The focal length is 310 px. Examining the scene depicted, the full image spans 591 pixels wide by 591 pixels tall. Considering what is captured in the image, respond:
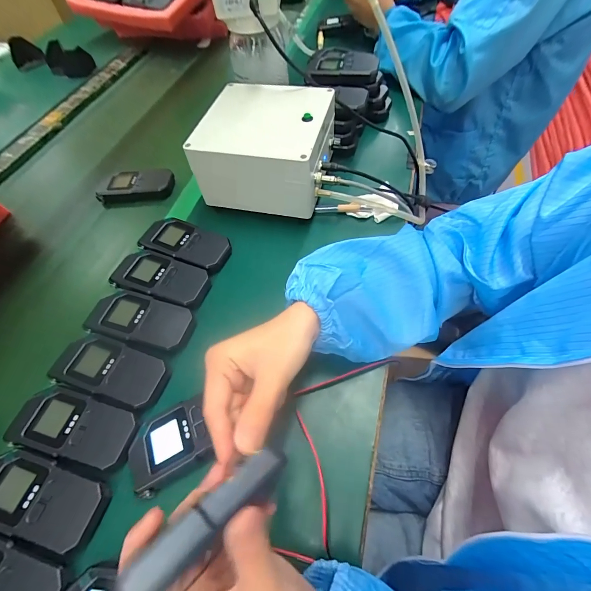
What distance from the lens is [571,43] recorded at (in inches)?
21.90

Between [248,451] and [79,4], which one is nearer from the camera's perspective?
[248,451]

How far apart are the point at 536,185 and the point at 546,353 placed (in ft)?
0.509

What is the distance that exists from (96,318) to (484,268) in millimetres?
417

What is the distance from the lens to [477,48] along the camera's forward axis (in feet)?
1.638

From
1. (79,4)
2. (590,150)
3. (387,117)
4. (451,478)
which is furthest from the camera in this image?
(79,4)

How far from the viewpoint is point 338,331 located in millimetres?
282

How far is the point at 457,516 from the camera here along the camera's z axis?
0.346 meters

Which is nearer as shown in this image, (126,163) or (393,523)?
(393,523)

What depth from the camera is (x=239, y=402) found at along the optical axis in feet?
0.809

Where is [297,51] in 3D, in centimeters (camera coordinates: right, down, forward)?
(0.3, -47.3, 60.7)

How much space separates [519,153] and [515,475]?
2.514 ft

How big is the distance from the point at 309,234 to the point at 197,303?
0.176m

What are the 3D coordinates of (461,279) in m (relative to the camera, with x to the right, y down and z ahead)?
(0.177, -0.017, 0.334)

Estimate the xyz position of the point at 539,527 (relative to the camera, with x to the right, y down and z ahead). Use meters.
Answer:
(0.173, 0.165, 0.223)

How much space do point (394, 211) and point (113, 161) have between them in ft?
2.014

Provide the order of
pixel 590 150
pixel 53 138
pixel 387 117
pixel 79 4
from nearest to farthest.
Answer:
pixel 590 150
pixel 387 117
pixel 53 138
pixel 79 4

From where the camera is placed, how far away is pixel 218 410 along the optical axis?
219mm

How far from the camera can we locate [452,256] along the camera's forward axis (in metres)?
0.326

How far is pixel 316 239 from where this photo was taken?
1.435ft

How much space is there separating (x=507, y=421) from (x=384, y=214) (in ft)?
0.916

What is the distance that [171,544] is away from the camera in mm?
145
